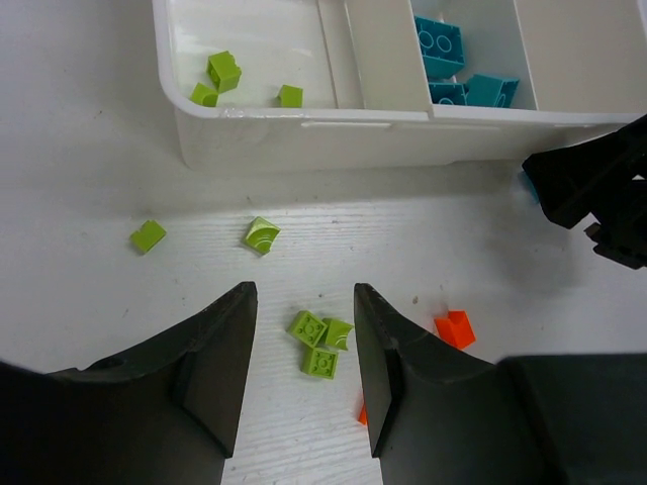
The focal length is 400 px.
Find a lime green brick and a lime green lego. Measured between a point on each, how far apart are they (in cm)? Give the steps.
Lime green brick: at (336, 337), depth ≈ 23.4 cm
Lime green lego: at (223, 71), depth ≈ 22.6 cm
Offset in the image plane ≈ 16.8 cm
Depth offset = 23.4 - 22.6 = 0.8 cm
Total distance = √(offset in the image plane² + depth offset²) = √(16.8² + 0.8²) = 16.8 cm
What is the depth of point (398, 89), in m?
0.234
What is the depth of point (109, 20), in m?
0.222
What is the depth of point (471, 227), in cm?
30.0
